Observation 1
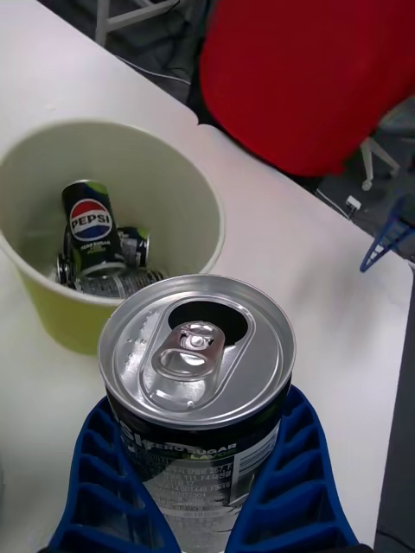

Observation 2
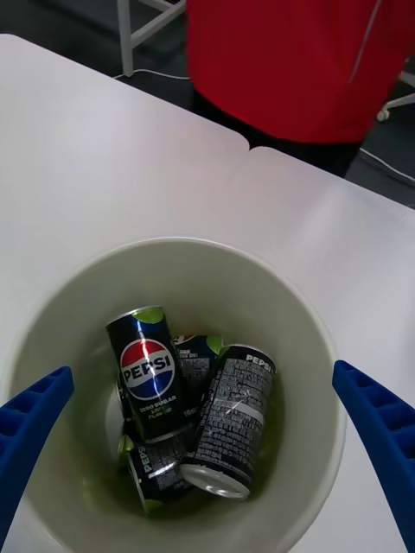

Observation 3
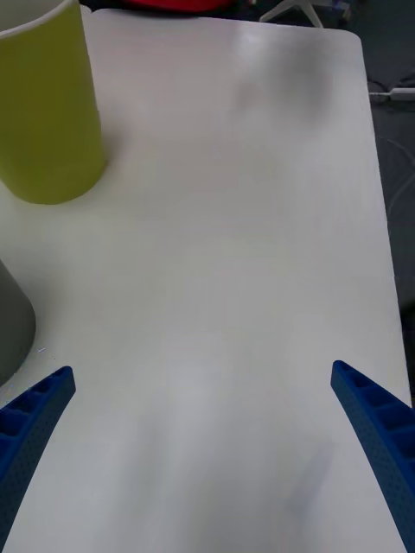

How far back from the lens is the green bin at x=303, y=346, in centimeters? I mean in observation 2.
About 25.1 cm
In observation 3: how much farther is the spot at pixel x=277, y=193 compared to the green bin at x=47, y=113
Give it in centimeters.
About 13.9 cm
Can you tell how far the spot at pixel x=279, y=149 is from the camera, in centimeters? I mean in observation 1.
About 73.6 cm
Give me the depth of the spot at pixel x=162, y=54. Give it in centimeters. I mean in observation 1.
About 230.3 cm
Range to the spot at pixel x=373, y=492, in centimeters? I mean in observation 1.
About 49.7 cm
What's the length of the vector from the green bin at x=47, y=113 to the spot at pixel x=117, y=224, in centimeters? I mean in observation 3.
About 15.5 cm
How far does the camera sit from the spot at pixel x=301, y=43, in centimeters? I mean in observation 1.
About 58.7 cm
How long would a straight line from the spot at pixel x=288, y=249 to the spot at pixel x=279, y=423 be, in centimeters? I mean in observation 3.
About 22.1 cm
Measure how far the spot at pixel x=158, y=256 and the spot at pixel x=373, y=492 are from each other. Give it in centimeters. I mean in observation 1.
About 46.7 cm
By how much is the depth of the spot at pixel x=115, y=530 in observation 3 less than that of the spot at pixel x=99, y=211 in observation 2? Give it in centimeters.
22.8 cm
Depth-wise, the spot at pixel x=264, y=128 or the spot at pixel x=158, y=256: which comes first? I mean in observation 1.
The spot at pixel x=158, y=256
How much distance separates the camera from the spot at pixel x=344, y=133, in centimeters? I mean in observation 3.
About 57.7 cm
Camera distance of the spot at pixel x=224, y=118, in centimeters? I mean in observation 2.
About 71.0 cm
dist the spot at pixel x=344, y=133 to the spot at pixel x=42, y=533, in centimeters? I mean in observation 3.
About 67.2 cm
